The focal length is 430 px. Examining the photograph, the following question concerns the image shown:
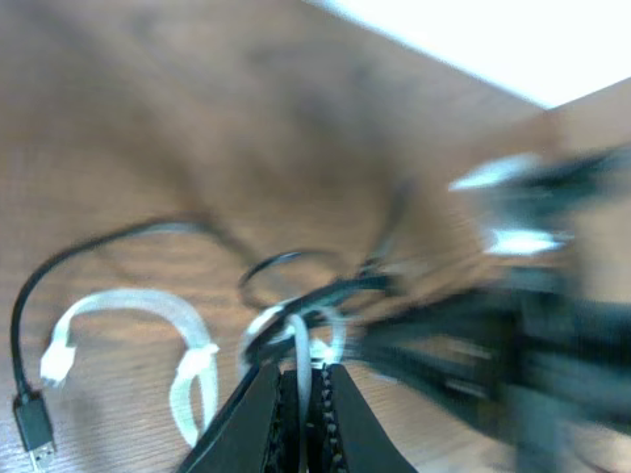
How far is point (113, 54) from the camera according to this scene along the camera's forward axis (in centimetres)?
32.0

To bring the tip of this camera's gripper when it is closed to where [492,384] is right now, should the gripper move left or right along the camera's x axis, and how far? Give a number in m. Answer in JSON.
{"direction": "right", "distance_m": 0.083}

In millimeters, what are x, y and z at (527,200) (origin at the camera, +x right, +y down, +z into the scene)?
(88, -15, 180)

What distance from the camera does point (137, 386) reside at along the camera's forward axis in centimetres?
29.2

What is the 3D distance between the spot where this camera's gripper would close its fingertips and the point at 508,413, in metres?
0.133

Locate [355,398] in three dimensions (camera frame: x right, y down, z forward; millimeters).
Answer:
(7, 29, 75)

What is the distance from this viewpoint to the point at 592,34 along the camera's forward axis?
24.16 inches

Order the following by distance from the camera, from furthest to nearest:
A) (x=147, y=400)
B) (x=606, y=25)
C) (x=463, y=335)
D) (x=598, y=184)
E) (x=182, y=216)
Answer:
(x=606, y=25) > (x=182, y=216) > (x=147, y=400) > (x=463, y=335) > (x=598, y=184)

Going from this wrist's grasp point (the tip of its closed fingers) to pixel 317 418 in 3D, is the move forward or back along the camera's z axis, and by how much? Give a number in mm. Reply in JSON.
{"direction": "back", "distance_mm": 17}

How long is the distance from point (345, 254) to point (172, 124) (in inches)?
8.03

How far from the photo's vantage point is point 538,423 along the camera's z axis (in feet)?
0.580

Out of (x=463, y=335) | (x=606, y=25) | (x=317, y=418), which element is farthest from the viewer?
(x=606, y=25)

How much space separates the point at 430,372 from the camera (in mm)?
219

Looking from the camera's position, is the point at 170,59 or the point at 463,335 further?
the point at 170,59

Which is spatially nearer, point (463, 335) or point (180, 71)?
point (463, 335)

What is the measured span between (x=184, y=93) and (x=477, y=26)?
42.1 centimetres

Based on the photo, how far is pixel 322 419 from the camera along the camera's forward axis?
0.075 m

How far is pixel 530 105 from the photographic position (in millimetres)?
784

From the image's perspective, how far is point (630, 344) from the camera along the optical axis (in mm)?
179

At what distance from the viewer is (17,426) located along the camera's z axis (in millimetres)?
246

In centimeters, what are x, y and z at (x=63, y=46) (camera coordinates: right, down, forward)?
(-18.0, -13.6, 29.8)

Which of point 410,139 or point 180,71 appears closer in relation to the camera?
point 180,71

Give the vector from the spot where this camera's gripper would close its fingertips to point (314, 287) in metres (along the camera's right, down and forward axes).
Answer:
(0.003, 0.014, 0.308)

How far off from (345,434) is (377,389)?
15.50 inches

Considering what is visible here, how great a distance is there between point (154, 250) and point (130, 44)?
0.164 m

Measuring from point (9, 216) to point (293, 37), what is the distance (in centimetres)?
31.5

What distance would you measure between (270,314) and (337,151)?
7.44 inches
